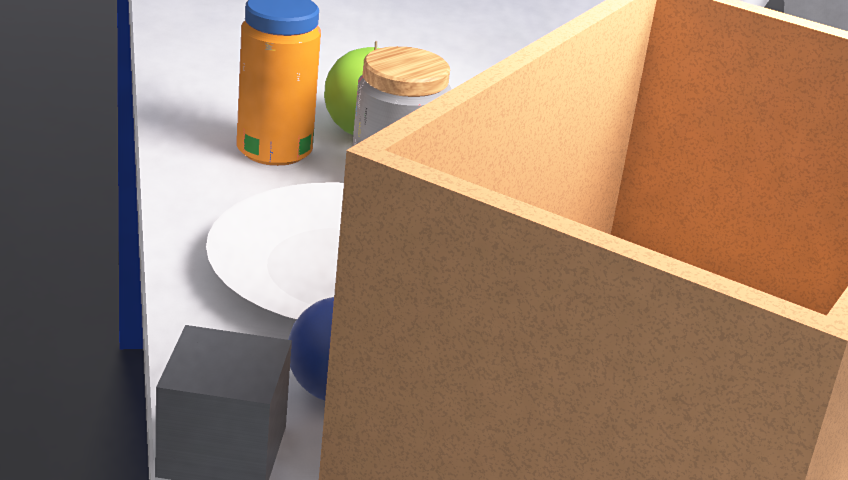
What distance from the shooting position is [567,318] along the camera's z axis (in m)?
0.670

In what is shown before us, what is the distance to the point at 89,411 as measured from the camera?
203.0 centimetres

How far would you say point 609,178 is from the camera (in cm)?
102.9

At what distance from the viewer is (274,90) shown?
111.7 centimetres

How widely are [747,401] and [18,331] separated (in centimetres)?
173.7

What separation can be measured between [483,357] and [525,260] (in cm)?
6.5

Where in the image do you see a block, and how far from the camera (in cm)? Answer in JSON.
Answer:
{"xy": [221, 406], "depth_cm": 77.6}

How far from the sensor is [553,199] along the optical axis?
0.943m

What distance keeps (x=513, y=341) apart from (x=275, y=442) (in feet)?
0.639

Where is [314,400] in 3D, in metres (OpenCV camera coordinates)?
(-0.069, 0.102, 0.885)

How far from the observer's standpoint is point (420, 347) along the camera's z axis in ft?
2.388

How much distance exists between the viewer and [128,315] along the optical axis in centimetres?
214.3

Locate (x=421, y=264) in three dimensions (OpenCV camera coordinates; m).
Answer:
(-0.001, 0.012, 0.706)

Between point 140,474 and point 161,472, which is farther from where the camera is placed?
point 140,474

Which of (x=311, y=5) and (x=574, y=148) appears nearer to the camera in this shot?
(x=574, y=148)

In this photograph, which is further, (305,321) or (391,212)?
(305,321)

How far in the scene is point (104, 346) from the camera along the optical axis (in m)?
2.173

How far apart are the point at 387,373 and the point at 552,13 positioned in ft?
2.851
